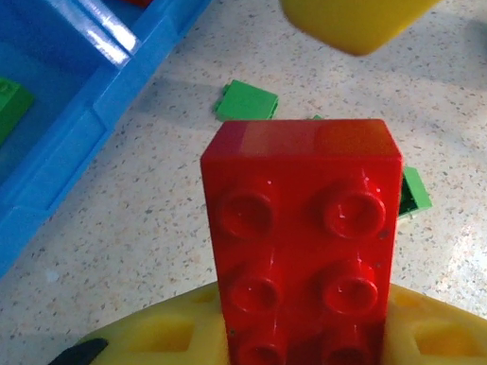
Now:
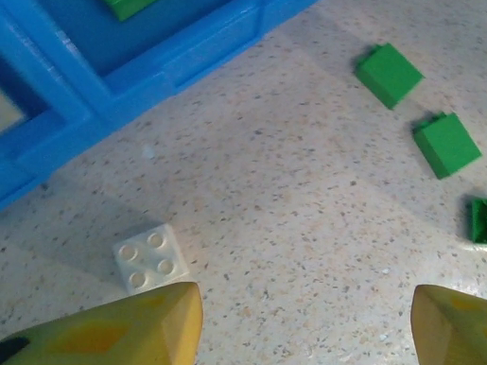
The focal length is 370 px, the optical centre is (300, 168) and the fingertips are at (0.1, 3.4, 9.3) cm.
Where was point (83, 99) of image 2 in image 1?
out of view
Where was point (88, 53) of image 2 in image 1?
out of view
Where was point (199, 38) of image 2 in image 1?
[41, 160]
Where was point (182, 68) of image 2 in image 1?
[44, 190]
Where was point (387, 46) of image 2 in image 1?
[234, 84]
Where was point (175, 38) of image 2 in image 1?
[18, 170]
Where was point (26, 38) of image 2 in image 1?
out of view
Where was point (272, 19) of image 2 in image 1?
[111, 110]
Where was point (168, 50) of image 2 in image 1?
[15, 184]
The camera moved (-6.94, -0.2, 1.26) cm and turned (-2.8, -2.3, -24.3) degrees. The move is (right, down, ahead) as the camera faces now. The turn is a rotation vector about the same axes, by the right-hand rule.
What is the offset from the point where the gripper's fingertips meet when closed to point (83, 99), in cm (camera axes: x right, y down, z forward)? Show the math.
In image 1: out of view, so can't triangulate
Depth ~ 18.0 cm
Right of the camera = (x - centre x) * depth / focal length = (83 - 300) * 18.0 / 370 = -10.6 cm
Down from the camera = (y - centre y) * depth / focal length = (99 - 168) * 18.0 / 370 = -3.4 cm
From the fingertips = (right, down, depth) - fingertips = (-10.6, -3.4, 18.0) - (0.1, 3.4, 9.3) = (-10.7, -6.8, 8.7) cm
Between the fingers? no
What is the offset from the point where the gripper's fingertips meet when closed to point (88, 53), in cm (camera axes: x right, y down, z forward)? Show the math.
In image 1: out of view, so can't triangulate
Depth ~ 24.3 cm
Right of the camera ~ -14.1 cm
Down from the camera ~ -7.7 cm
From the fingertips = (right, down, depth) - fingertips = (-14.1, -7.7, 24.3) - (0.1, 3.4, 9.3) = (-14.2, -11.1, 15.0) cm
Between the fingers? no
